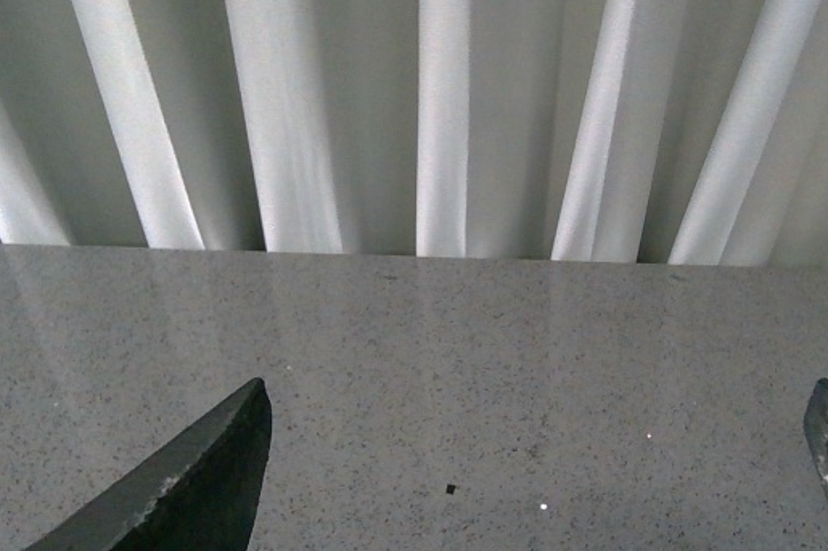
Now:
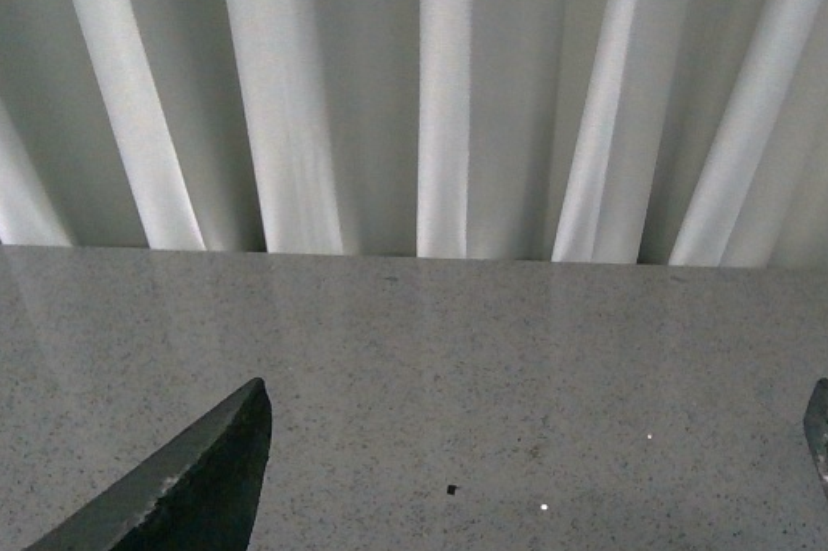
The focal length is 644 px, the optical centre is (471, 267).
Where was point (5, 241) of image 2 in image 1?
[4, 240]
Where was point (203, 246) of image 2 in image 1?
[202, 245]
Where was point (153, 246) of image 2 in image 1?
[152, 245]
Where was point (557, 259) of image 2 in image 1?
[556, 258]
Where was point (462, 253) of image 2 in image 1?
[461, 251]
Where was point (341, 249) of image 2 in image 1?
[340, 248]
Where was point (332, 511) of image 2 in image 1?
[330, 511]
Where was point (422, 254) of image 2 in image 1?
[421, 253]
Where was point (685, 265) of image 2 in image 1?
[685, 264]
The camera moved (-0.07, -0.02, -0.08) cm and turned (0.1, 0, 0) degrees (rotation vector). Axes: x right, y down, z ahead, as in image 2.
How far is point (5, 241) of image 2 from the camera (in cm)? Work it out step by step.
Match in image 1: (4, 240)
Lens distortion: small
Without the rotation = (4, 240) rotated by (-0.1, 0, 0) degrees = (4, 241)
Disparity in x = 4 - 5 = -1 px, too small to triangulate
Depth: about 65.5 cm
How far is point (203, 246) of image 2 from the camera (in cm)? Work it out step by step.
Match in image 1: (202, 245)
Lens distortion: small
Without the rotation = (202, 245) rotated by (-0.1, 0, 0) degrees = (202, 246)
Disparity in x = 202 - 203 = -1 px, too small to triangulate
Depth: about 64.8 cm
